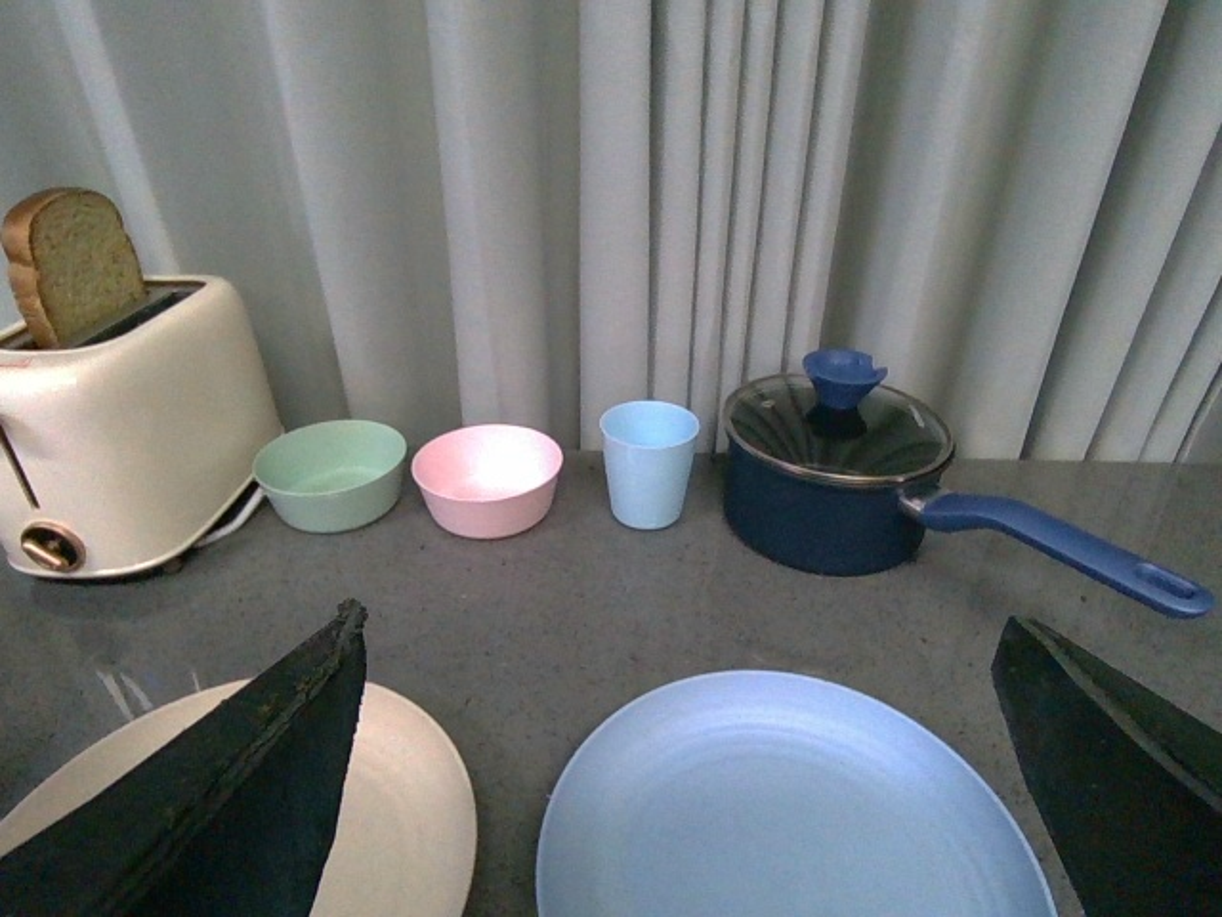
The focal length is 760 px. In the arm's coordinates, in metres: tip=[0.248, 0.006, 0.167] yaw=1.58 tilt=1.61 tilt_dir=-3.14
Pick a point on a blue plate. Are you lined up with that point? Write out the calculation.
Blue plate: at (793, 805)
Spot straight below the gripper: below the image
Error right in the image ≈ 0.077 m
Error up in the image ≈ 0.183 m
Image right, in the arm's axes = (cos(yaw), sin(yaw)) = (cos(1.58), sin(1.58)) = (-0.009, 1.000)
Image up, in the arm's axes = (-sin(yaw), cos(yaw)) = (-1.000, -0.009)
Move = error right * image right + error up * image up = 0.077 * (-0.009, 1.000) + 0.183 * (-1.000, -0.009) = (-0.184, 0.075) m
Goal = tip + move = (0.248, 0.006) + (-0.184, 0.075) = (0.064, 0.081) m
Length of the move = sqrt((-0.184)^2 + 0.075^2) = 0.199 m
Lined up (within 0.02 m)? 0.199 >= 0.02, so no
